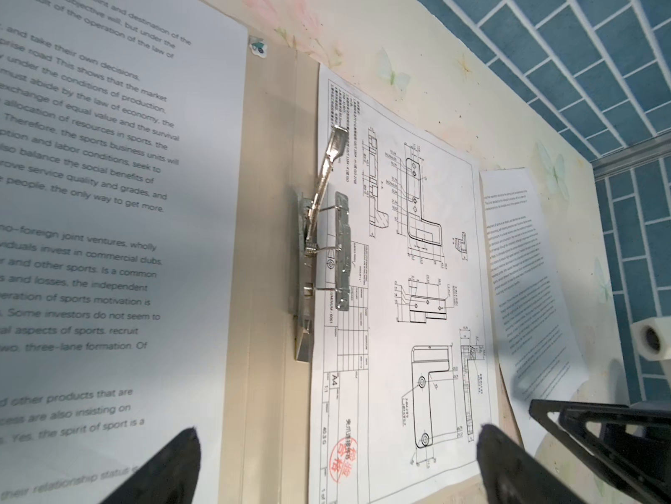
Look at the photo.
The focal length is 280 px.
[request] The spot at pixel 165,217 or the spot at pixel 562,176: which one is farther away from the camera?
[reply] the spot at pixel 562,176
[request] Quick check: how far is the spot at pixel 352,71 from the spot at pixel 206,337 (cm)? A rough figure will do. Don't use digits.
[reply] twenty-three centimetres
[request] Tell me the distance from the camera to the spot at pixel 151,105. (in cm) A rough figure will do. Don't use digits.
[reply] sixteen centimetres
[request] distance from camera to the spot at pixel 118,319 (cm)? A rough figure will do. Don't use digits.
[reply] thirteen centimetres
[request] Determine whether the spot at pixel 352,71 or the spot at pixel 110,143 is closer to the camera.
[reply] the spot at pixel 110,143
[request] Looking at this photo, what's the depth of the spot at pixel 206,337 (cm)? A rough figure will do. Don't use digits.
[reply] fifteen centimetres
